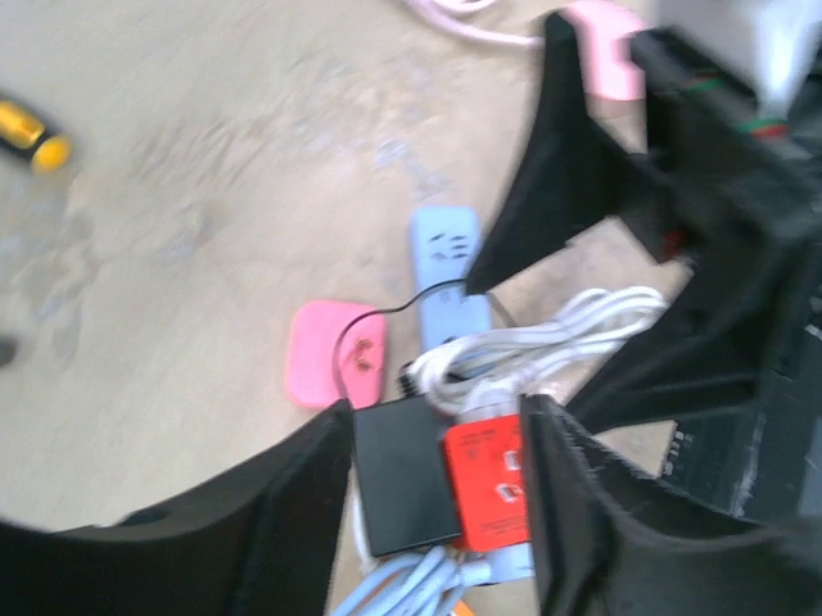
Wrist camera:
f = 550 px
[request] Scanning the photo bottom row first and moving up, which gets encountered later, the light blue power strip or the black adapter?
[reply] the light blue power strip
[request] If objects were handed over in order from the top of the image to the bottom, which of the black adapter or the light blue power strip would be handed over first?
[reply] the light blue power strip
